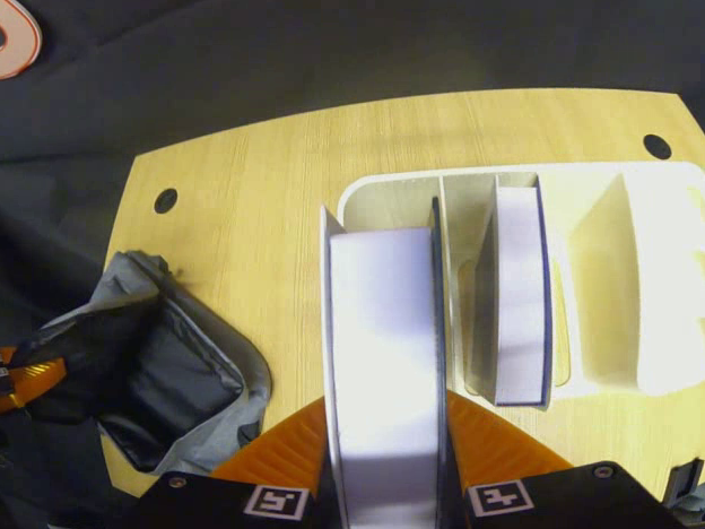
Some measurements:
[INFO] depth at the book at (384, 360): 0.113 metres
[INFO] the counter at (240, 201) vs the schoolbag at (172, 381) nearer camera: the schoolbag
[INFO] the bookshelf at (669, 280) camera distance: 0.221 metres
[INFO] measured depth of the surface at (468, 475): 0.081 metres
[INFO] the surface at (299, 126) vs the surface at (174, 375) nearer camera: the surface at (174, 375)
